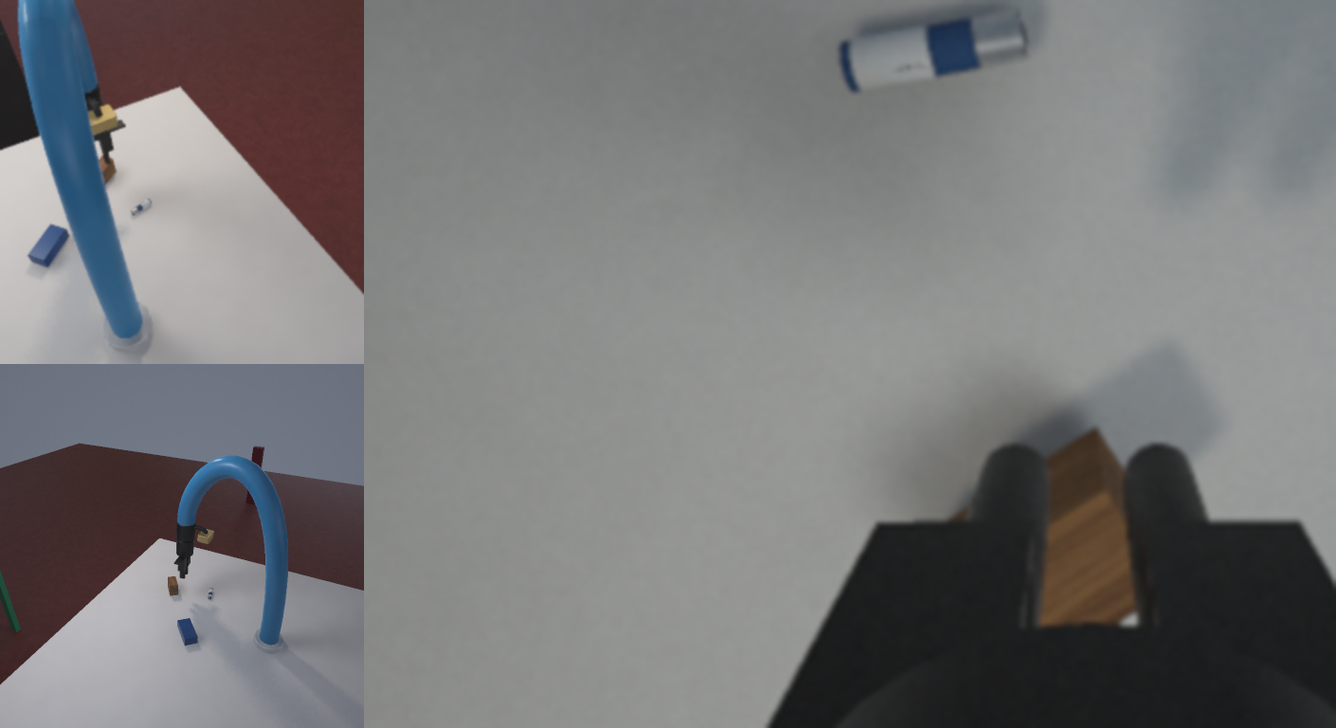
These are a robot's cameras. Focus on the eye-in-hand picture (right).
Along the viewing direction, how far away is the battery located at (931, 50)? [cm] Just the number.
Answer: 21.9
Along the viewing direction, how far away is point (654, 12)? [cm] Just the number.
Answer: 24.9
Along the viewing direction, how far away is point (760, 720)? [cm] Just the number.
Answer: 29.9
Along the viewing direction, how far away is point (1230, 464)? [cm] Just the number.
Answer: 24.4
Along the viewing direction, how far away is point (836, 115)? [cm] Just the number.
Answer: 24.4
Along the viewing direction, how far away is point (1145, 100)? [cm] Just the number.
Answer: 22.2
